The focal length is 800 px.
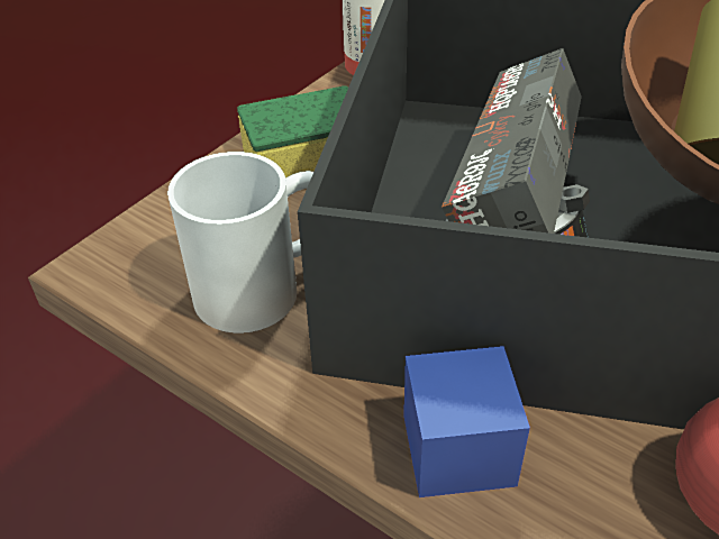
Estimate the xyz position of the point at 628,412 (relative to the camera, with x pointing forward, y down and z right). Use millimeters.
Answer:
(428, 76, 143)

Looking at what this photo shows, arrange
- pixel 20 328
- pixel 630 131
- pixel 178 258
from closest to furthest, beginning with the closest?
pixel 178 258, pixel 630 131, pixel 20 328

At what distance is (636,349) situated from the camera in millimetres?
395

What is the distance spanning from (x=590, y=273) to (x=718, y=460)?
98mm

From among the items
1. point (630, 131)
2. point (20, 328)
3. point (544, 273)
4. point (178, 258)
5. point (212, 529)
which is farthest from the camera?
point (20, 328)

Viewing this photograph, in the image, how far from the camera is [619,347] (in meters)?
0.396

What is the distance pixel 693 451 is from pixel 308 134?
1.082 ft

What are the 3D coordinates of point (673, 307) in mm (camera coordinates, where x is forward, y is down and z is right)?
(371, 17, 145)

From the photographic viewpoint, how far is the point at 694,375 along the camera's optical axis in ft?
1.308

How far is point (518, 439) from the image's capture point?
376 mm

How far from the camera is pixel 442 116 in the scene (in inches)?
25.52

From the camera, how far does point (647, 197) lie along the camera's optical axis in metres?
0.567

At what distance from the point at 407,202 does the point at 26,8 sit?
7.055 feet

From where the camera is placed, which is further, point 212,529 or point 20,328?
point 20,328

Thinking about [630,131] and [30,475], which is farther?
[30,475]

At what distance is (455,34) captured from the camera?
61.8 centimetres

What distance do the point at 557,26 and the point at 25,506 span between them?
38.93 inches

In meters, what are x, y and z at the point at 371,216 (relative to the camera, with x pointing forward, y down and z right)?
(0.375, -0.025, 0.006)

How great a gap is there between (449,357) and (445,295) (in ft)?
0.104

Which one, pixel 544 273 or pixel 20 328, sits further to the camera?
pixel 20 328

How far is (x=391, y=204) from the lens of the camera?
0.567 meters

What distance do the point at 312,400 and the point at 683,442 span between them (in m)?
0.192

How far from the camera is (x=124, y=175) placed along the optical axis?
5.675 feet
